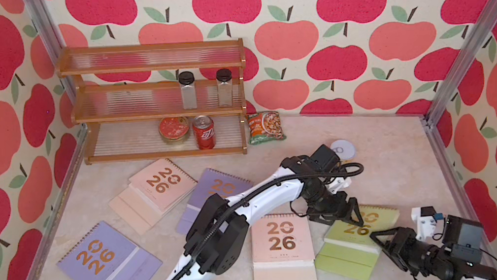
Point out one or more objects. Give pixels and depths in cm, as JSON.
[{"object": "red soda can", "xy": [204, 129], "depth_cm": 104.8}, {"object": "wooden three-tier shelf rack", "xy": [146, 101], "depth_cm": 118.4}, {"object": "green orange snack packet", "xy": [264, 126], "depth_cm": 116.8}, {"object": "flat red tin can", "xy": [172, 130], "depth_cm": 113.0}]
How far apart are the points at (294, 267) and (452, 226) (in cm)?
36.1
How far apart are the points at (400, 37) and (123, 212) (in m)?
0.931
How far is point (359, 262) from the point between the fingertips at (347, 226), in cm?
11.7
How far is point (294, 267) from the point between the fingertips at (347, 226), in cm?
18.0
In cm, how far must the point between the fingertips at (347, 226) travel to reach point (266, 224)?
20.9
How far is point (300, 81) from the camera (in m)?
1.169
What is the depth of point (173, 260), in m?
0.908
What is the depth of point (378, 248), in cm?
81.1
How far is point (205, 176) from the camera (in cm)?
107.0
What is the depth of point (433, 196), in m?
1.030
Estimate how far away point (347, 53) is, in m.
1.095
